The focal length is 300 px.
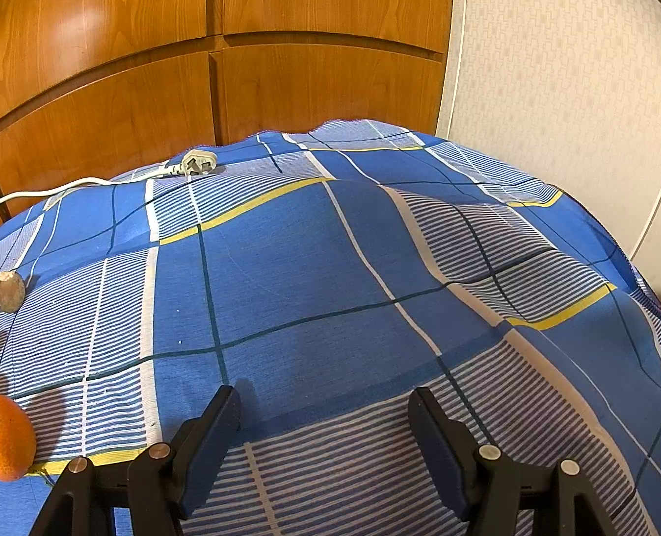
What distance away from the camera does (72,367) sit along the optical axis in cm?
11.0

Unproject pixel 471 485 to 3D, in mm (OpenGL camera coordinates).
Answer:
(36, -53, -54)

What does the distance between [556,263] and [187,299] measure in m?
0.244

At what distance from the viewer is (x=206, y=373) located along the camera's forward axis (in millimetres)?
119

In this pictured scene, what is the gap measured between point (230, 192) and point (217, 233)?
0.116ft

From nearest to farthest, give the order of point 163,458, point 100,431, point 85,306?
point 163,458, point 100,431, point 85,306

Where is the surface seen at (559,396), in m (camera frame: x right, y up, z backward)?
(0.103, -0.052, -0.096)

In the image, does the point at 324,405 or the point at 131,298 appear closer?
the point at 324,405

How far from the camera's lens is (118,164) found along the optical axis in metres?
0.330

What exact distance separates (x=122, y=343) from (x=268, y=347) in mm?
81

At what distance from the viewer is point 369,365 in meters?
0.128

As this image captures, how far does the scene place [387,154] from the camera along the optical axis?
1.167 ft

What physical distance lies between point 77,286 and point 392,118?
50.9 cm

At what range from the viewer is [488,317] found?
147 mm

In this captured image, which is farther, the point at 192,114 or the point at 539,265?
the point at 192,114

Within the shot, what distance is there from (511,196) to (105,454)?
1.372 feet

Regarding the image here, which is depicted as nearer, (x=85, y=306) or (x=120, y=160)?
(x=85, y=306)

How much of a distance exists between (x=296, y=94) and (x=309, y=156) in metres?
0.143

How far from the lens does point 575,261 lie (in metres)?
0.176

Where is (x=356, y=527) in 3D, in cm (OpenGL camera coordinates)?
(1.0, -8.6, -7.3)

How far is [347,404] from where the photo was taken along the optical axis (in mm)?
113

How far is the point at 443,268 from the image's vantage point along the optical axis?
0.188 m

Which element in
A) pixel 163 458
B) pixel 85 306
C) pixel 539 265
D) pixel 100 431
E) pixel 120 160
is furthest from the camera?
pixel 120 160
